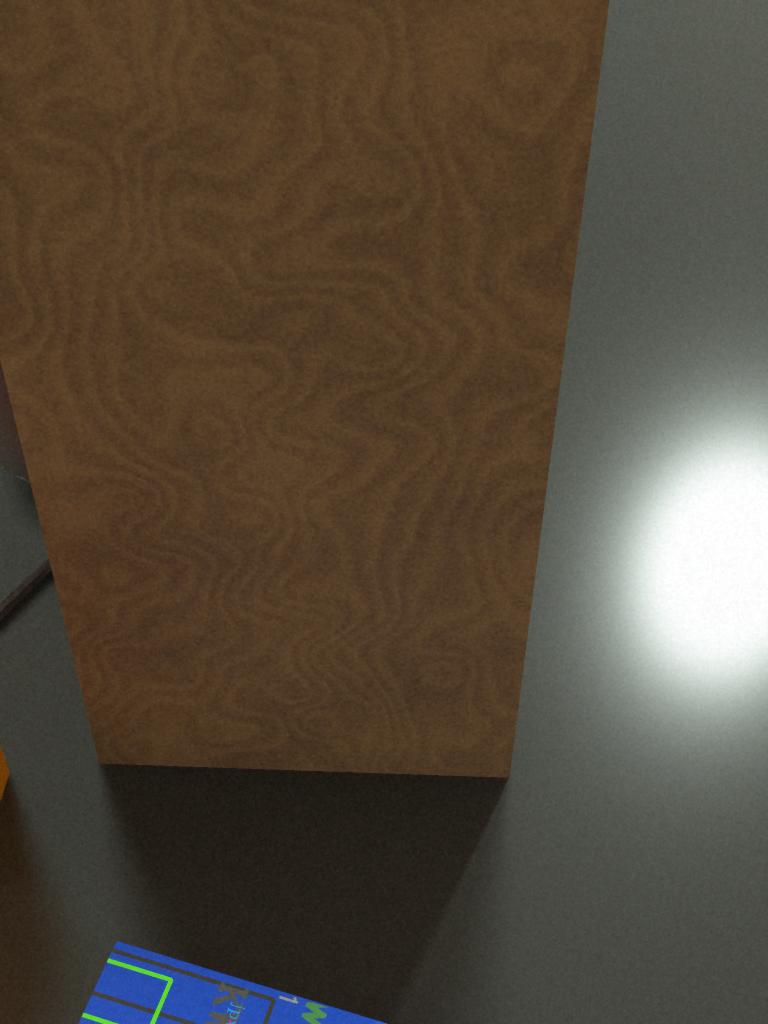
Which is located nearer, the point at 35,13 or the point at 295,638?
the point at 35,13

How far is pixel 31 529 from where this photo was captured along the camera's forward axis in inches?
27.99

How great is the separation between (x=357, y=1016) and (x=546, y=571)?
0.245m

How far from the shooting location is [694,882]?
59.9 cm

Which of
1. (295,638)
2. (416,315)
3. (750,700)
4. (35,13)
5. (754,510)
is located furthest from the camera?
(754,510)

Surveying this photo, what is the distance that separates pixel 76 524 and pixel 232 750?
0.146 metres

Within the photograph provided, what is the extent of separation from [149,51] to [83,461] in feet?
0.516

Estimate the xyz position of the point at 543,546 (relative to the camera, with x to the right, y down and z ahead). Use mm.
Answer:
(76, 16, 717)

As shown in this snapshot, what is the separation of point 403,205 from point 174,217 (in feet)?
0.212

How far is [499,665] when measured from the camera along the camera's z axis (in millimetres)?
572

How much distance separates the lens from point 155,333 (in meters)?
0.454

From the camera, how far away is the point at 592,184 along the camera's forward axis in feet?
2.993

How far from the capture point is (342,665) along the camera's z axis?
57.6 centimetres

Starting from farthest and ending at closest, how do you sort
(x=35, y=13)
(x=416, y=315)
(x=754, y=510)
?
1. (x=754, y=510)
2. (x=416, y=315)
3. (x=35, y=13)

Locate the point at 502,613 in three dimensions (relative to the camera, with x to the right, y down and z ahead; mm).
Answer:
(43, 37, 549)

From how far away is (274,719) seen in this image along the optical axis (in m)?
0.605

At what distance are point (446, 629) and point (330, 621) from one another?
43 mm

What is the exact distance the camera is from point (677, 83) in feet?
3.241

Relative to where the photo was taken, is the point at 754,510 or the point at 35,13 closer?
the point at 35,13

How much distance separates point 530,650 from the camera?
676mm

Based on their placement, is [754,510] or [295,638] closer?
[295,638]

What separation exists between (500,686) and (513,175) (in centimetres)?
23.7

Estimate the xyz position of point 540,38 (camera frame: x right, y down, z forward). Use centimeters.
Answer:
(3.9, -11.9, 37.6)
